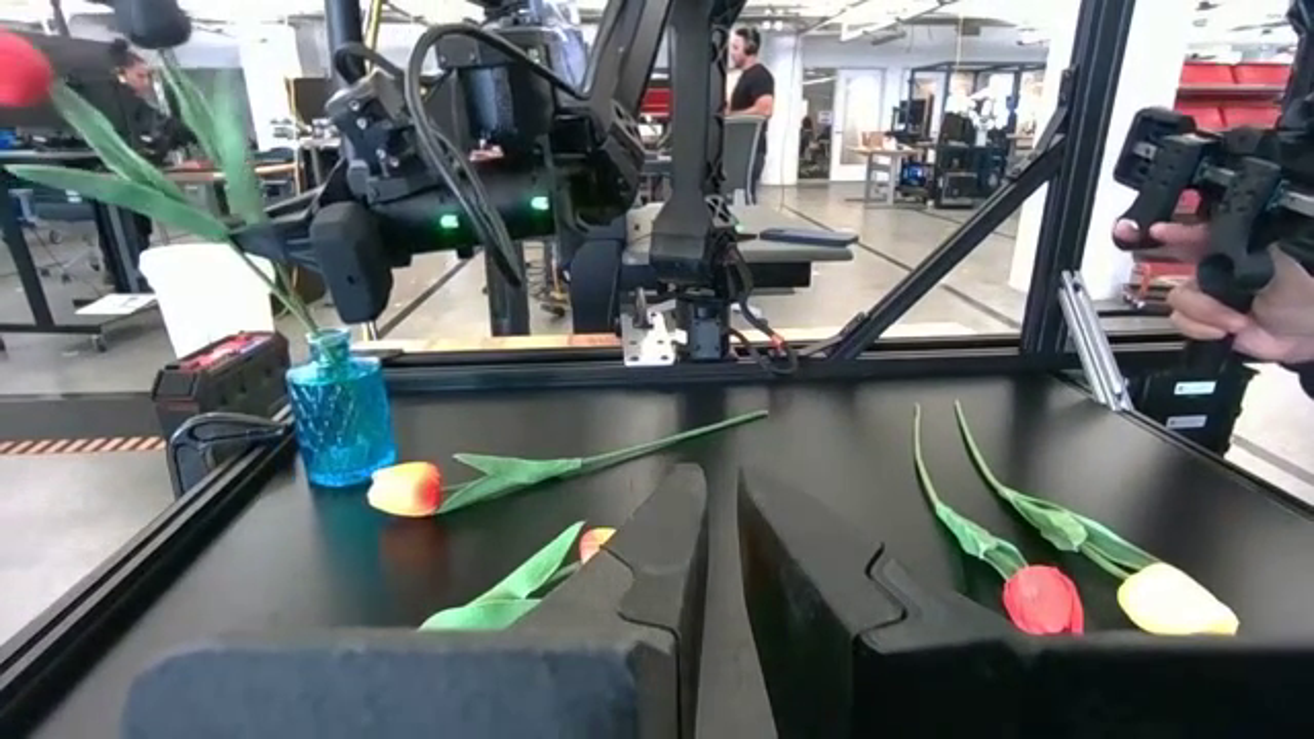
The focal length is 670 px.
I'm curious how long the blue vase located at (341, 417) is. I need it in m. Around 0.114 m, longest side.
